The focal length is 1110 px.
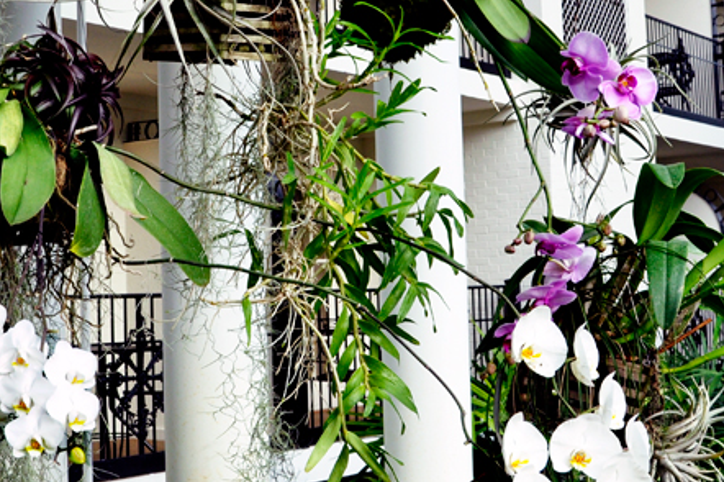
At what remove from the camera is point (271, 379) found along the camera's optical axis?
1944mm

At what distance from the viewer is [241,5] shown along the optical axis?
1.40 metres

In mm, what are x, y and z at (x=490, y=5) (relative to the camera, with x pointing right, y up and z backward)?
(173, 318, -1512)

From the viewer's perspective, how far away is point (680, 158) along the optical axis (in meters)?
10.6

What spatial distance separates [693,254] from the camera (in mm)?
1587

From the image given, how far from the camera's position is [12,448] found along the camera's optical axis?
1.40 m

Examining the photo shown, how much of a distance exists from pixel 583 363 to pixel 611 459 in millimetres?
118

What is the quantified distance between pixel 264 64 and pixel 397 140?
1.09 m

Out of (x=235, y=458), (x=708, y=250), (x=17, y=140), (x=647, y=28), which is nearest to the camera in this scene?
(x=17, y=140)

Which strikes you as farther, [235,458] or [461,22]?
[235,458]

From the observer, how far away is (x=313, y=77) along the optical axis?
1.48m

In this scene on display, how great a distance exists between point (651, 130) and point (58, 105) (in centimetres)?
76

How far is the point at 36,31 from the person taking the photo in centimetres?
226

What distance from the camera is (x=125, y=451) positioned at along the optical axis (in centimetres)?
575

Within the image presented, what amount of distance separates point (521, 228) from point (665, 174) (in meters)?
0.20

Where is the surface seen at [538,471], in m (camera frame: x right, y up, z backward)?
(0.20, -0.27, -1.33)

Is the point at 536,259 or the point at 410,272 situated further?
the point at 410,272

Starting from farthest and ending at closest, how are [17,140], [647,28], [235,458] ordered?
1. [647,28]
2. [235,458]
3. [17,140]

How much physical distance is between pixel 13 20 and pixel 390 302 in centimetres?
95

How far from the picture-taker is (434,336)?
2446 millimetres

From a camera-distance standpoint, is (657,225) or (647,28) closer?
(657,225)

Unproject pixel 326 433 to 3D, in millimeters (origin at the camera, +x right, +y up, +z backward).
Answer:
(-55, -294, -1708)

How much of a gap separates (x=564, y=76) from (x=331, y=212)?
0.44 metres
